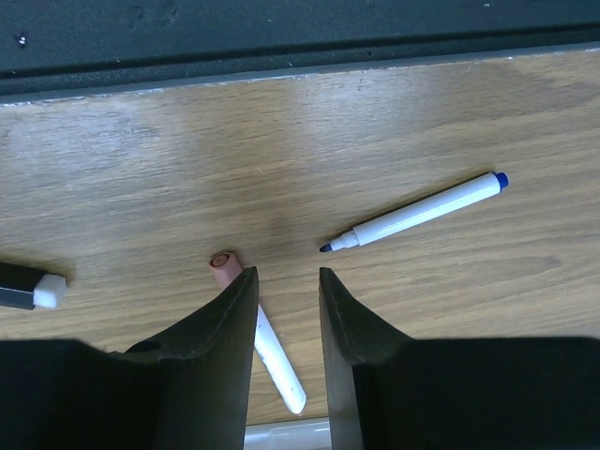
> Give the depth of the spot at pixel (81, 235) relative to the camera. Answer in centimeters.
roughly 15 centimeters
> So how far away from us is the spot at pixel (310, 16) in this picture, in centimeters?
roughly 12 centimeters
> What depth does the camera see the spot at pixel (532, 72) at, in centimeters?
roughly 15 centimeters
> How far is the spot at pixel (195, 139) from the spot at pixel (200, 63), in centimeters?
roughly 3 centimeters
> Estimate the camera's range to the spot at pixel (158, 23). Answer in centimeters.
roughly 12 centimeters
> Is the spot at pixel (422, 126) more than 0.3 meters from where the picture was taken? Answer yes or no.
no
